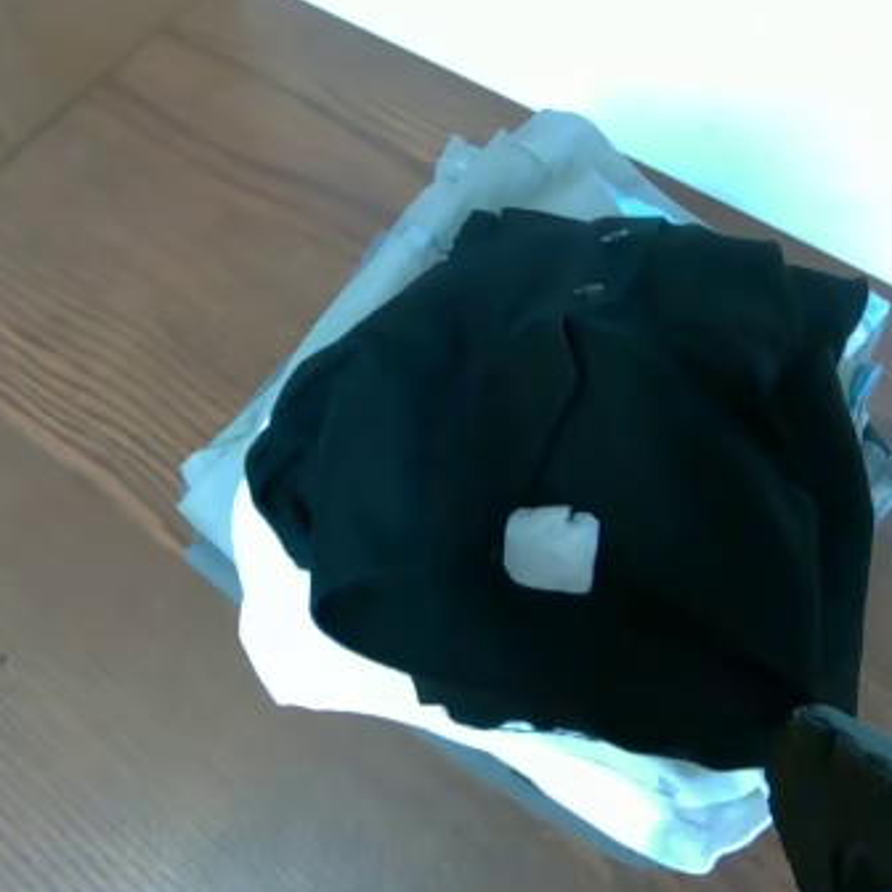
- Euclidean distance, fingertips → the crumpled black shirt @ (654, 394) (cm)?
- 21.7 centimetres.
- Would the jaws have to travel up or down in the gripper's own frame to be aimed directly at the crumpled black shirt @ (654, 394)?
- Down.
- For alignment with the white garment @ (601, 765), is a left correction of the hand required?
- No.
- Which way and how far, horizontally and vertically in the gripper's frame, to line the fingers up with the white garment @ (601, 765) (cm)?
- 8.1 centimetres to the right, 15.7 centimetres down.
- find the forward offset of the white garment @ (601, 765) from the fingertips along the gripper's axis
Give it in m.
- 0.148 metres.
